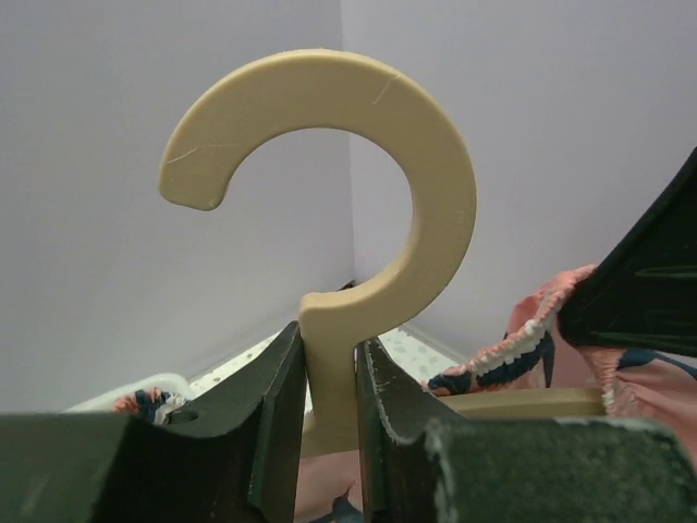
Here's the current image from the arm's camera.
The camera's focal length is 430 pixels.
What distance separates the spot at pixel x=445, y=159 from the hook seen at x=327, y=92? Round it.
3 cm
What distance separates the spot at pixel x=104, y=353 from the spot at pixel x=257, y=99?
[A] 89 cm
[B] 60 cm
B
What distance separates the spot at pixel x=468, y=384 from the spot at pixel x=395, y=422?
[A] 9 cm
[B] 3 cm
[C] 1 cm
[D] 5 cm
A
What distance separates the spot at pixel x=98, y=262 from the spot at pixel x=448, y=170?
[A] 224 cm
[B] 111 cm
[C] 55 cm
C
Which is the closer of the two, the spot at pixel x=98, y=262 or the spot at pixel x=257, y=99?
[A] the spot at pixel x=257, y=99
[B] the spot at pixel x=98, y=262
A
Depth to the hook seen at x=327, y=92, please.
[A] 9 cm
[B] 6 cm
A
